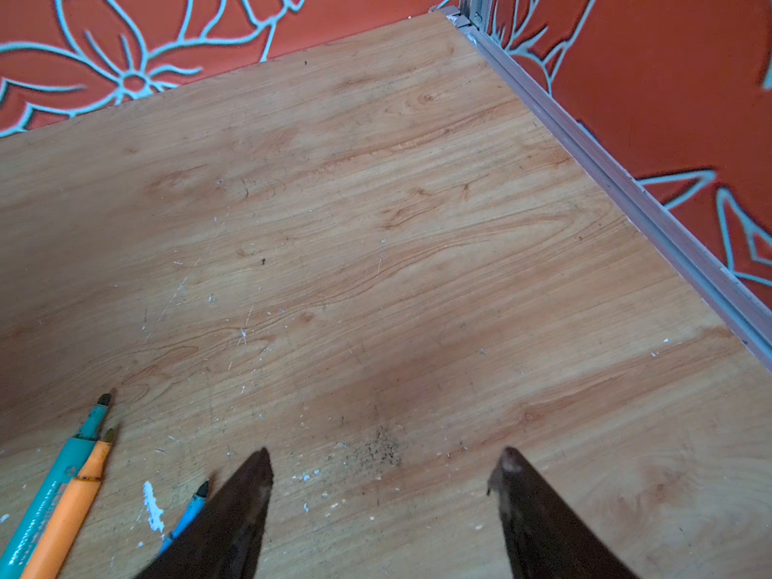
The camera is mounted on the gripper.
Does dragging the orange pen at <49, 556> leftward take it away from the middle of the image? yes
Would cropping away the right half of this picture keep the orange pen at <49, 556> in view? yes
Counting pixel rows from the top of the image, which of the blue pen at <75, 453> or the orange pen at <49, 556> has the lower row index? the blue pen
